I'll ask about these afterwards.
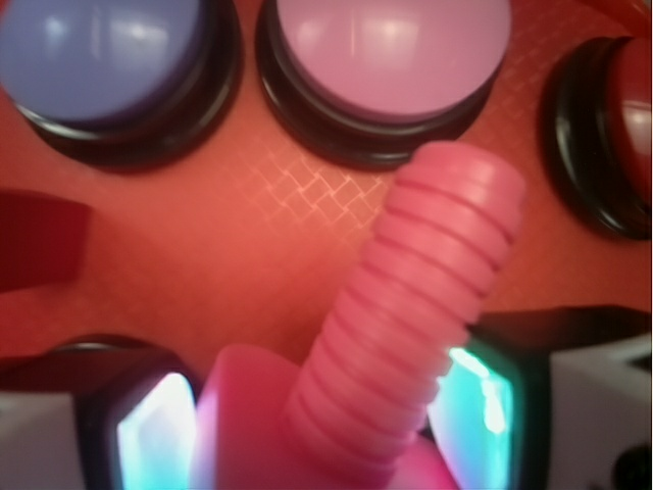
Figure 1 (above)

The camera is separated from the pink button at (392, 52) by 9.2 centimeters.
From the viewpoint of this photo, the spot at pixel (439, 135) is 11.1 centimeters away.
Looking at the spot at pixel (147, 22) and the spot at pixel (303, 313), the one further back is the spot at pixel (303, 313).
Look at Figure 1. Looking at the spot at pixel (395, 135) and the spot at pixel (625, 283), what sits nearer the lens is the spot at pixel (395, 135).
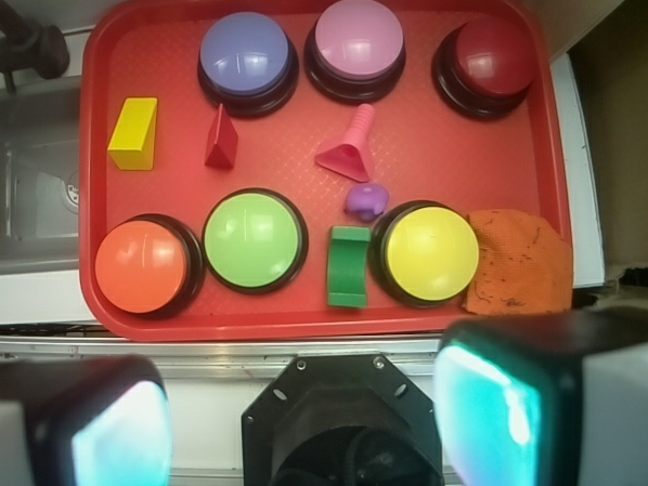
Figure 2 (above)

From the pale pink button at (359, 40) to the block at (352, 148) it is 9.1 centimeters.
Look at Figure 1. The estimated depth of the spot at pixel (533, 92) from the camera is 12.8 centimeters.
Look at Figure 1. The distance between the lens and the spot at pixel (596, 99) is 10.5 centimeters.
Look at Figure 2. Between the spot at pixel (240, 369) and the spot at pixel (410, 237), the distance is 17.1 centimeters.
